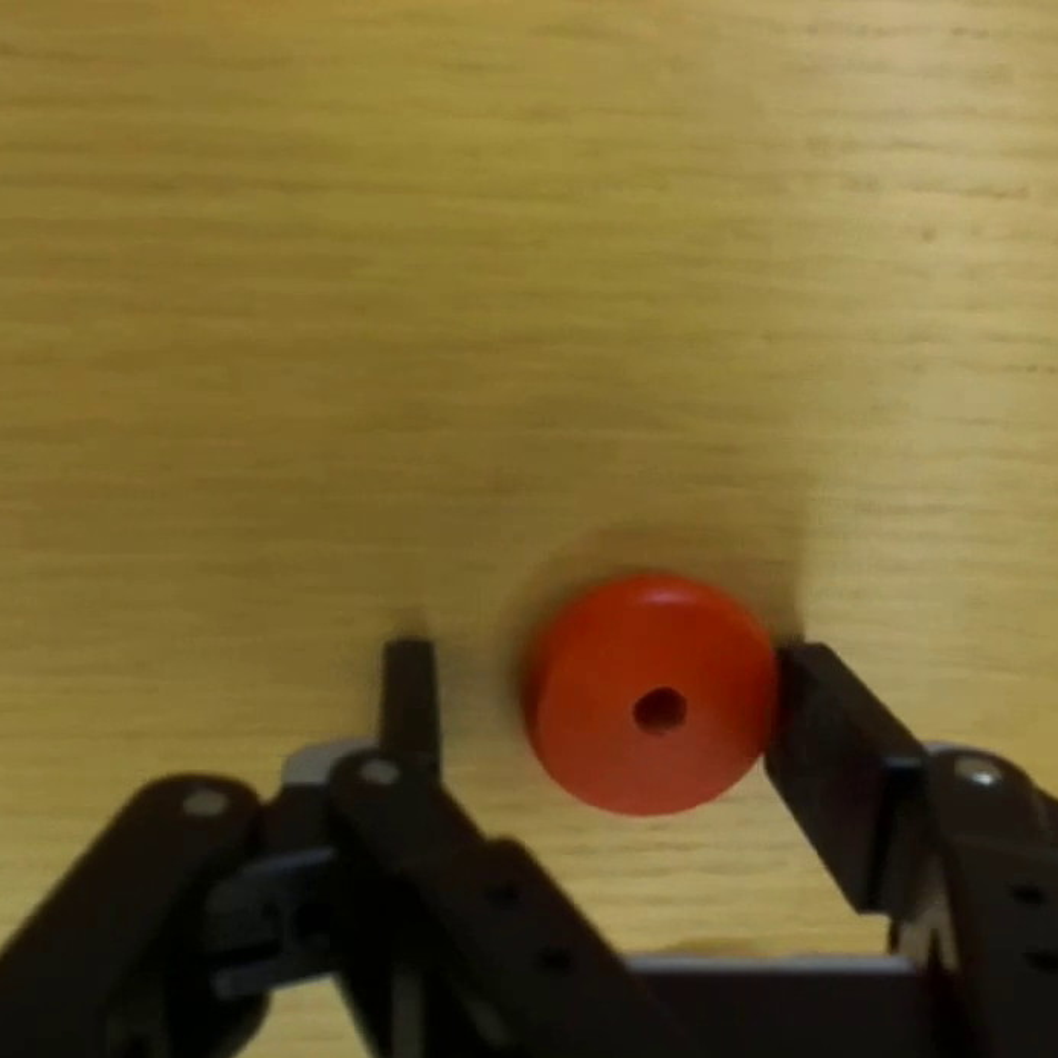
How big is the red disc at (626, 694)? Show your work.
Physical size ≈ 3.6 cm
Edges: (524, 694), (774, 694)
Apparent size = 774 − 524 = 250 px
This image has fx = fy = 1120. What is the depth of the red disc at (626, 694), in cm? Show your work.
Distance = focal length × physical size ÷ apparent size = 1120 × 3.6 ÷ 250 = 16.1 cm
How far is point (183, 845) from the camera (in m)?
0.109
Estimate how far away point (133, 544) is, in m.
0.159
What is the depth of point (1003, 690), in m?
0.175
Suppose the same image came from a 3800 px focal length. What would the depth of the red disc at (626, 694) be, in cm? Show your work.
Distance = focal length × physical size ÷ apparent size = 3800 × 3.6 ÷ 250 = 54.7 cm
